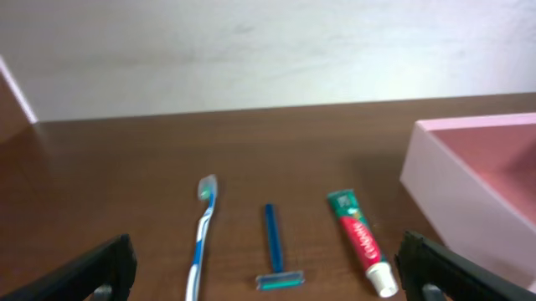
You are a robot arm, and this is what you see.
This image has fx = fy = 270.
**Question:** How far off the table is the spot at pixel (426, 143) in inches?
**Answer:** 3.2 in

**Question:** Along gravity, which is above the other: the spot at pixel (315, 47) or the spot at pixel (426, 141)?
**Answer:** The spot at pixel (315, 47)

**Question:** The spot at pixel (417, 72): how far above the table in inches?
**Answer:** 2.5 in

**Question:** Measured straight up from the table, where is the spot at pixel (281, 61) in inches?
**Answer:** 4.0 in

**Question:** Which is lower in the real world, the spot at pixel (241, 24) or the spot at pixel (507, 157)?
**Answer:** The spot at pixel (507, 157)

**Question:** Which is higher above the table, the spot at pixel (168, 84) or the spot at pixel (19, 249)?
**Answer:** The spot at pixel (168, 84)

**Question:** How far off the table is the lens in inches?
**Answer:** 10.0 in

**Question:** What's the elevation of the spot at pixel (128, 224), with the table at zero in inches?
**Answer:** 0.0 in

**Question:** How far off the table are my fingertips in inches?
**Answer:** 6.8 in

